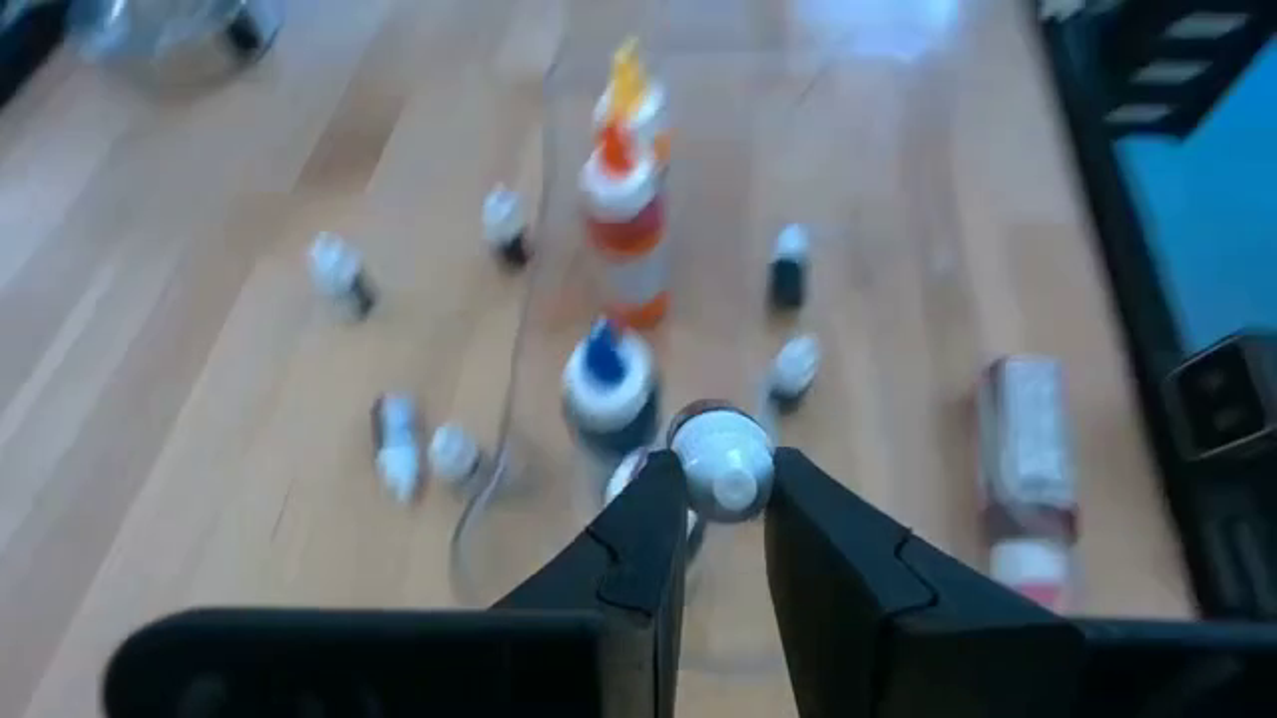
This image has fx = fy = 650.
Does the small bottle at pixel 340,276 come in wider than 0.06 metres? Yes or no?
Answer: No
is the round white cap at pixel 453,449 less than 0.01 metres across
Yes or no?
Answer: No
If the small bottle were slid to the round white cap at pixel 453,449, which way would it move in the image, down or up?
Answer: Down
